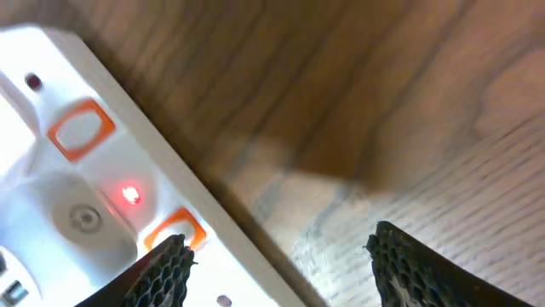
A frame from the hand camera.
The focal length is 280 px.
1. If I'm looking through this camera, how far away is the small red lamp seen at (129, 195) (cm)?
It's about 10.8 centimetres away.
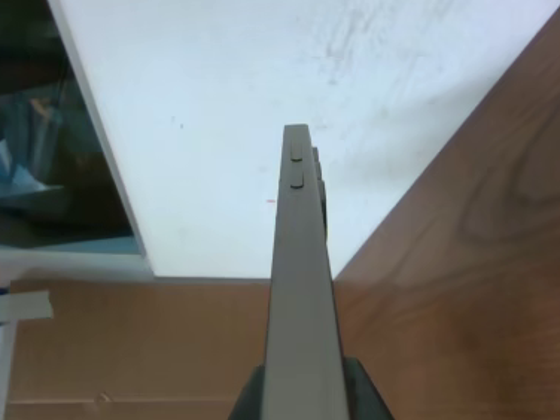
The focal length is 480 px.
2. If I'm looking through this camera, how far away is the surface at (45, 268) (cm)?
It's about 90.0 centimetres away.
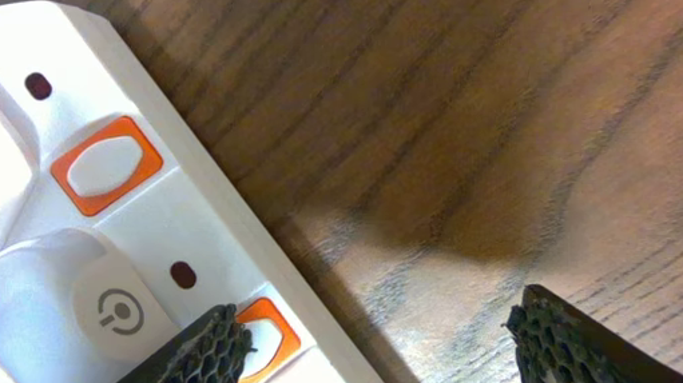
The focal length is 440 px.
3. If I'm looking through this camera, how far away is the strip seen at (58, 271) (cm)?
It's about 8.1 centimetres away.
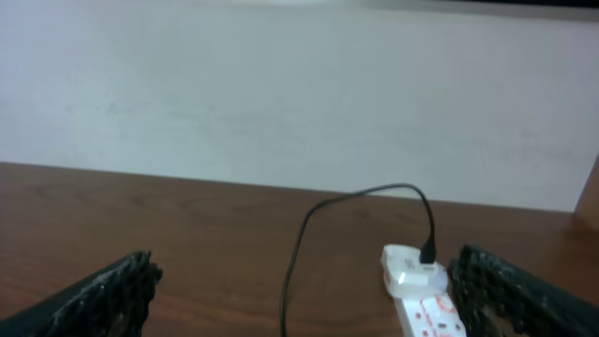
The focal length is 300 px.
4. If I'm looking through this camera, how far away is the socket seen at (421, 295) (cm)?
It's about 34.9 centimetres away.
